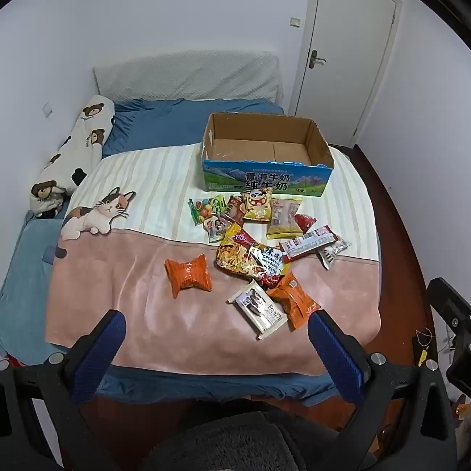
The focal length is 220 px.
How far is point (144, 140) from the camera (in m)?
1.15
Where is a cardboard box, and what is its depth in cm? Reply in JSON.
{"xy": [249, 151], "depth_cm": 62.6}
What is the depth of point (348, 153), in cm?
188.0
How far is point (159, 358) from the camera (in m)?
0.41
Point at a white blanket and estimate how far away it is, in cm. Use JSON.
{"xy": [165, 177], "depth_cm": 57.9}
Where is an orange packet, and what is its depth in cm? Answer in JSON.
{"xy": [193, 274], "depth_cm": 46.2}
